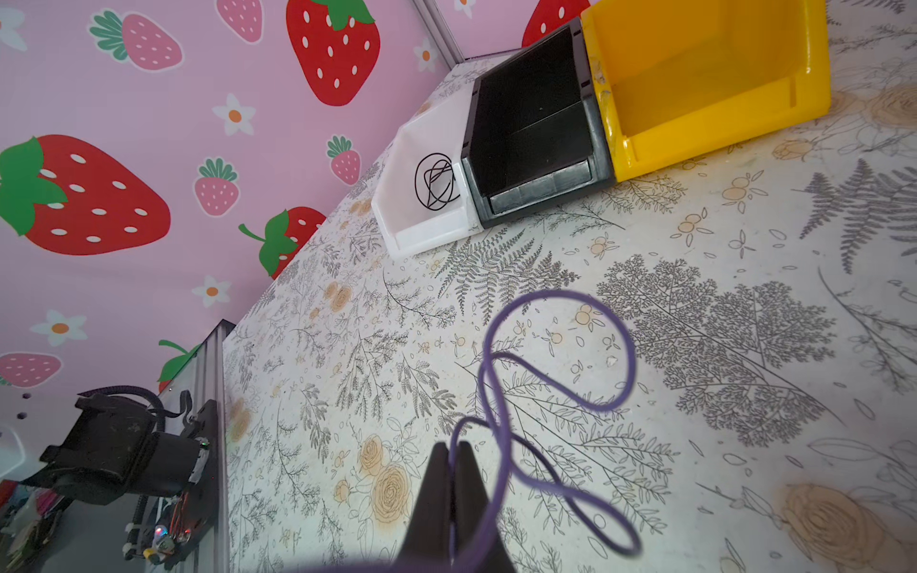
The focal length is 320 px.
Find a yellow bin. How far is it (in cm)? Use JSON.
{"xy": [711, 72], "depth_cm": 29.0}
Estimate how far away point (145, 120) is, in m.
0.505
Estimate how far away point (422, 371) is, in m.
0.304
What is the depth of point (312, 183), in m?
0.670
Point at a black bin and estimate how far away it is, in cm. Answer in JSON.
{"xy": [514, 146], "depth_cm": 40.3}
